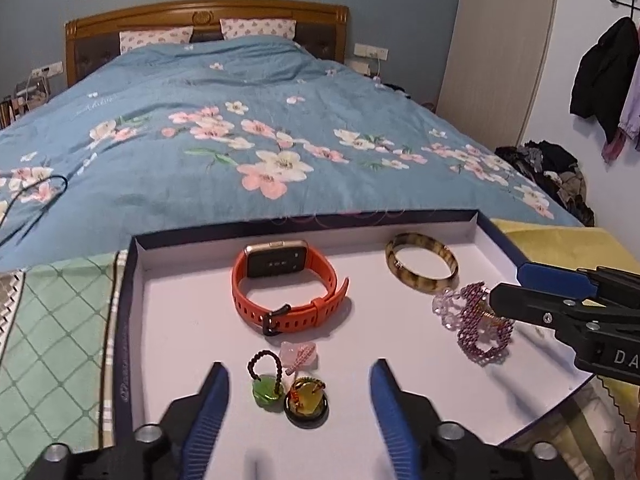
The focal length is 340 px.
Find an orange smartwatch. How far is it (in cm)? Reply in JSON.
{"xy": [272, 258], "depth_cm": 21.8}
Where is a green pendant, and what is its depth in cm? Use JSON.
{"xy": [263, 387], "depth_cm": 16.1}
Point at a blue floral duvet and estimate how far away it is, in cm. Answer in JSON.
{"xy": [305, 155], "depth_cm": 55.3}
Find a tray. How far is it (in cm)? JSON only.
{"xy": [275, 475], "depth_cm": 13.6}
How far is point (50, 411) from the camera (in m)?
0.137
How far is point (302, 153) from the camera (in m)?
0.553
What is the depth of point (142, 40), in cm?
135.3
